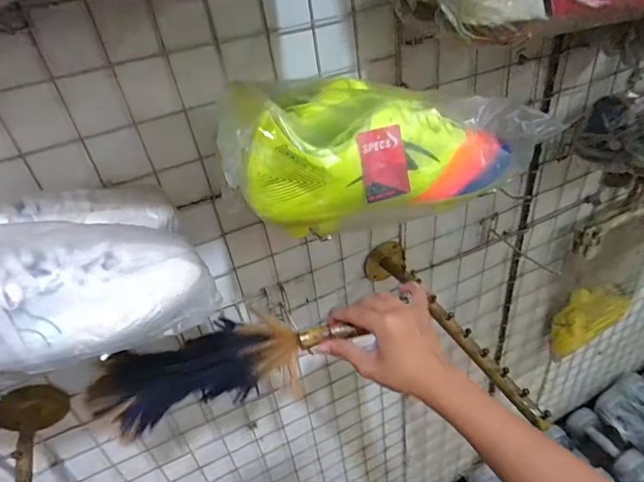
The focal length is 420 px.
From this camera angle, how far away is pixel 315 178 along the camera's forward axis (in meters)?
0.315

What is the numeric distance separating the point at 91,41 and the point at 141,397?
0.321 m

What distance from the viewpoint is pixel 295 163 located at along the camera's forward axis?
0.306 meters

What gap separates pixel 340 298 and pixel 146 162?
0.344 metres

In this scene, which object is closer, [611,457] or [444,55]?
[444,55]

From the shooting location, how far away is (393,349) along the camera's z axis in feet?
1.314

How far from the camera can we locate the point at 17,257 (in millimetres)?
279

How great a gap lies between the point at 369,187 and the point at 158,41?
23.6cm

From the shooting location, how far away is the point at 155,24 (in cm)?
37.3

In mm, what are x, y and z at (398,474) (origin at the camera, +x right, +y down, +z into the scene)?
(187, 575, 1043)

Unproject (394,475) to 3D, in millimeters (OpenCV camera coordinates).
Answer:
(178, 577, 1041)

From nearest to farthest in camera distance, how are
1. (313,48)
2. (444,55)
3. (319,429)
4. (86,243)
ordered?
(86,243), (313,48), (444,55), (319,429)

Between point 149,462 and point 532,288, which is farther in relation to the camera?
point 532,288

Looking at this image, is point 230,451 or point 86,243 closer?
point 86,243

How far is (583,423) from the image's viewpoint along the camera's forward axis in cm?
127.3

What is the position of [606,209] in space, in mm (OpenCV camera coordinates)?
(562, -62, 836)

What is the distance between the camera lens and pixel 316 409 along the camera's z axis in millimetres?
765

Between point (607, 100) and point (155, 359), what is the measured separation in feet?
2.119

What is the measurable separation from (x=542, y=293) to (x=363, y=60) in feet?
2.097

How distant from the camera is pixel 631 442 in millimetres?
1217

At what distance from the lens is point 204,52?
402mm

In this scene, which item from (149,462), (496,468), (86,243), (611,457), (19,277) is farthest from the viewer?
(611,457)

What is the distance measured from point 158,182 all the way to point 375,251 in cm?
33.1
